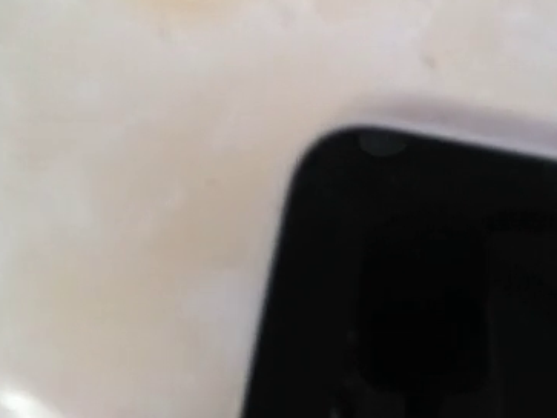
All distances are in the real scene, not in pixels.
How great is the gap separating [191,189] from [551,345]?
0.059m

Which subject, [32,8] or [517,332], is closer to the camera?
[517,332]

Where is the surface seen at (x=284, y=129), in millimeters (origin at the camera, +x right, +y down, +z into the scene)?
(1, -12, 120)

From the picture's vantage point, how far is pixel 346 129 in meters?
0.116

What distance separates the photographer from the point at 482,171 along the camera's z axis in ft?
0.351

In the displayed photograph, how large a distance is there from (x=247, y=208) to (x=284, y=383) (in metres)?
0.028

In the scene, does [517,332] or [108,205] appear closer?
[517,332]

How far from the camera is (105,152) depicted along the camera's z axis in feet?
0.409

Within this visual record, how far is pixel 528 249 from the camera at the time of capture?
10.4cm

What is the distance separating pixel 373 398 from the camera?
0.343ft

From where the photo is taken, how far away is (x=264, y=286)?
11.6 cm

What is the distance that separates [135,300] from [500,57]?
0.068 meters

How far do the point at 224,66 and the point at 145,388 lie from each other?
0.052 meters

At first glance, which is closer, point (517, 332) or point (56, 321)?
point (517, 332)

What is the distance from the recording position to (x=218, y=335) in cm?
11.8

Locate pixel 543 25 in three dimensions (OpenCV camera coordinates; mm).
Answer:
(41, -29, 116)

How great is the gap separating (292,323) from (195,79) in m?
0.042

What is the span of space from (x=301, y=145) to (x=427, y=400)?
0.043 metres

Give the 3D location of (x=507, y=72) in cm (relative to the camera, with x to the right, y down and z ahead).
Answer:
(3.5, -2.1, 11.6)

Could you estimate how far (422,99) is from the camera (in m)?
0.117

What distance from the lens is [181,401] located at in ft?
0.387
